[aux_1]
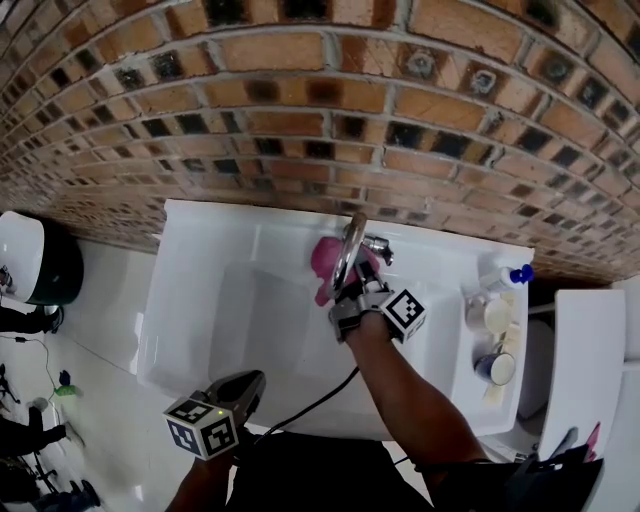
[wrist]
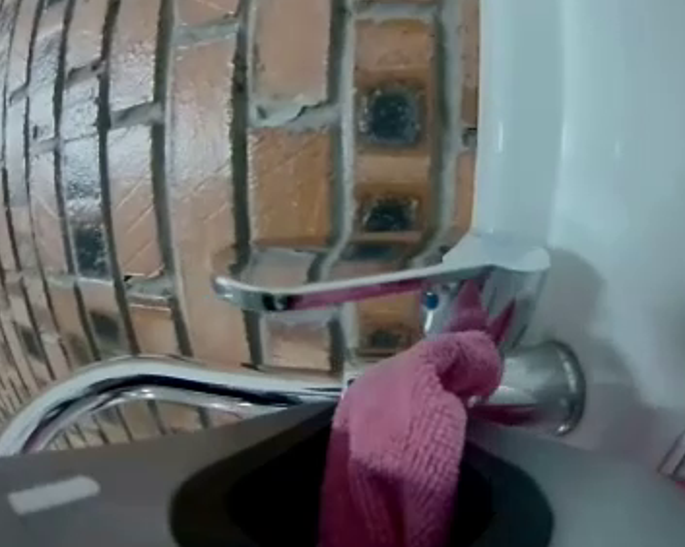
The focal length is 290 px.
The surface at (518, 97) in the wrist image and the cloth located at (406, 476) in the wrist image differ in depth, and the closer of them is the cloth located at (406, 476) in the wrist image.
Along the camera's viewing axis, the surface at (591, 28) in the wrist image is 0.077 meters out.
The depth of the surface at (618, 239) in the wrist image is 0.087 meters.
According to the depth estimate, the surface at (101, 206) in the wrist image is 0.190 meters from the camera.
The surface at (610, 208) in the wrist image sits 0.089 meters from the camera.
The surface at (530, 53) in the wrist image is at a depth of 0.103 meters.
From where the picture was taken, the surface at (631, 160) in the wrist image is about 0.076 meters away.
